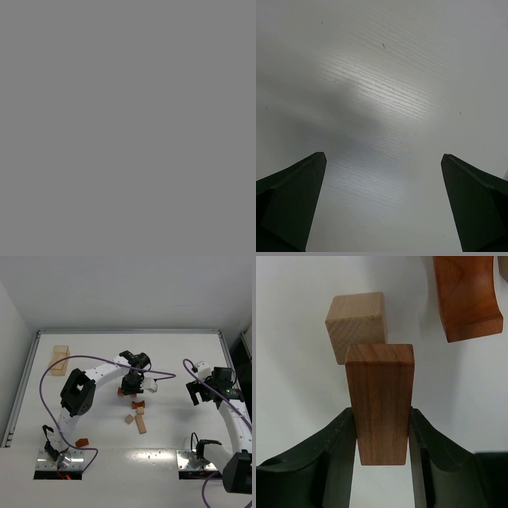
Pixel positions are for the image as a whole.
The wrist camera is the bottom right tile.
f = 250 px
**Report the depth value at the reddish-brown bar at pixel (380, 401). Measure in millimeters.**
About 123 millimeters.

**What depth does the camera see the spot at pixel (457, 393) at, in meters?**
Its depth is about 0.204 meters.

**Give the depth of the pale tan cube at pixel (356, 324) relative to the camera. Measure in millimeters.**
Approximately 130 millimeters.

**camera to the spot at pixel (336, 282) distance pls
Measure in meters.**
Close to 0.146 meters.

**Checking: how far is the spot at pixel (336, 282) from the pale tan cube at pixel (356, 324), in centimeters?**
About 3.4 centimeters apart.

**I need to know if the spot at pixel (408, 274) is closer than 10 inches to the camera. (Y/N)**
Y.

